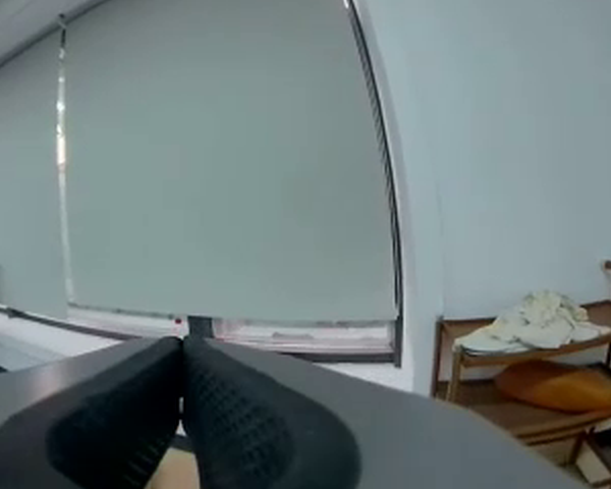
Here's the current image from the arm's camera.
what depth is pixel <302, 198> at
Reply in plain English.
In this image, the depth of pixel <302, 198> is roughly 139.5 cm.

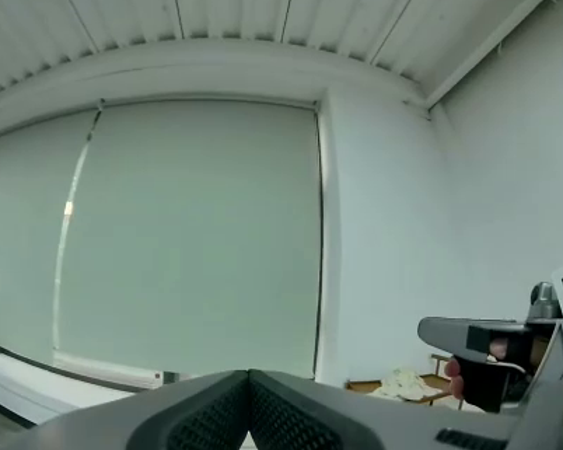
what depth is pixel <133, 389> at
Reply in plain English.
In this image, the depth of pixel <133, 389> is roughly 98.4 cm.

